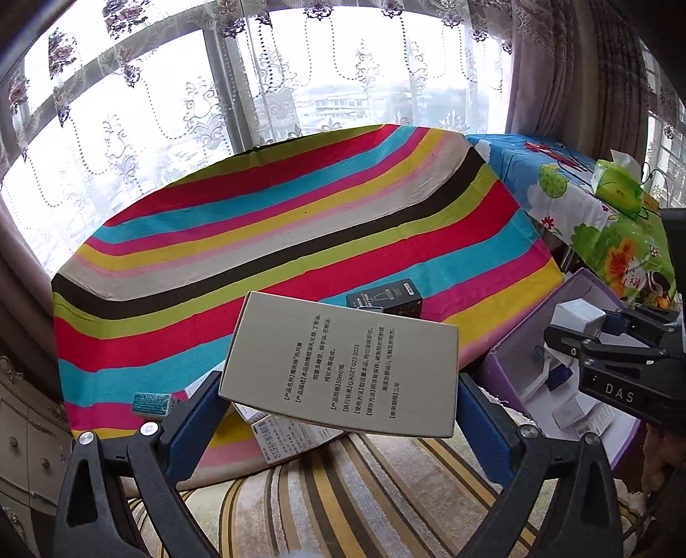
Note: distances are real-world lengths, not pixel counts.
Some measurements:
The straight-line distance between the point at <395, 440> and the point at <296, 262> is 324 millimeters.
Depth-wise, of the point at <395, 440> and the point at <298, 413>, the nearer is the point at <298, 413>.
The straight-line distance between the point at <298, 413> and the point at <217, 311> is 342 millimeters.
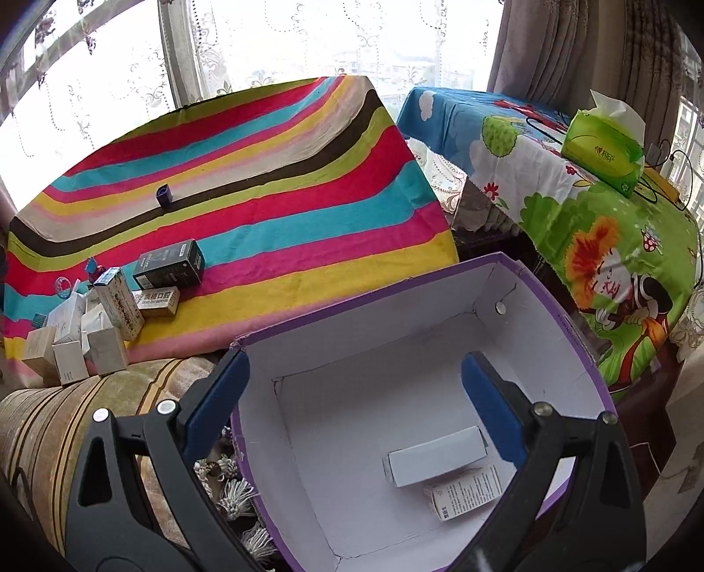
The straight-line distance between the point at <216, 347> and the point at <343, 220> is 214 millimeters.
Depth-wise, of the point at <218, 451> and the point at <216, 347>, the nearer is the point at <218, 451>.
The straight-line distance between the point at <218, 451> and the point at <370, 306> is 190 millimeters.
